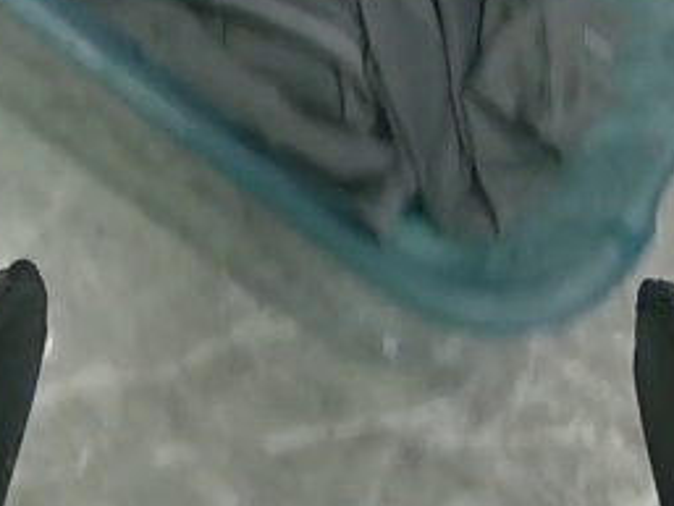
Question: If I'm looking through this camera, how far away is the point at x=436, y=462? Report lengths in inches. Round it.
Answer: 17 in.

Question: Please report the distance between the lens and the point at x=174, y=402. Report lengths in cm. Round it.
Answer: 40 cm.

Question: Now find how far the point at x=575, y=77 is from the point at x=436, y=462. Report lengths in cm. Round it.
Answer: 17 cm.

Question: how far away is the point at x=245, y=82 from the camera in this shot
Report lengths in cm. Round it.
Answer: 33 cm.

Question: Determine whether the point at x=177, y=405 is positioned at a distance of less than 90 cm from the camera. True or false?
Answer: True.

